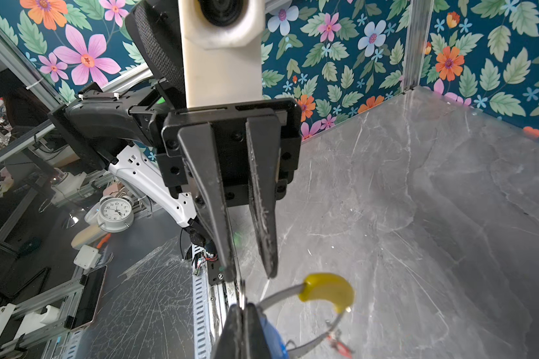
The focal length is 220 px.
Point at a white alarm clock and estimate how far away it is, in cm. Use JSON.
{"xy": [114, 217], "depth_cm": 75.6}
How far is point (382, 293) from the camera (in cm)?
40.5
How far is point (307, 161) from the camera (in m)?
0.69
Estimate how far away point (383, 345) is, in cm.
36.0
